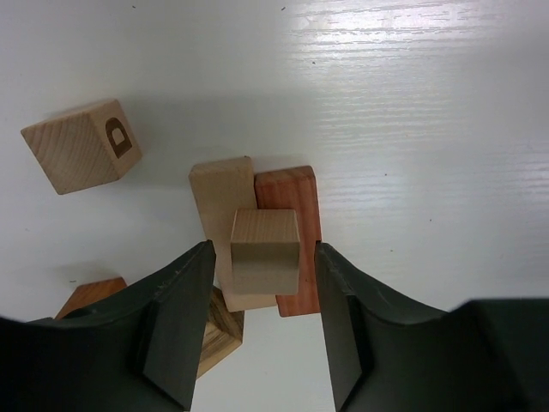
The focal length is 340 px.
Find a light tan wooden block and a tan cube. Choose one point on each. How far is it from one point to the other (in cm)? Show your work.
Light tan wooden block: pixel (87, 148), depth: about 13.5 cm
Tan cube: pixel (266, 235), depth: about 14.5 cm
Gap across the image: about 8.1 cm
Depth gap = 14.5 - 13.5 = 1.0 cm
Total distance = sqrt(gap across the image^2 + depth gap^2) = sqrt(8.1^2 + 1.0^2) = 8.2 cm
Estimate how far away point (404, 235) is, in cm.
19.4
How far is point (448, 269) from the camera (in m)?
0.21
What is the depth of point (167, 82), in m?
0.15
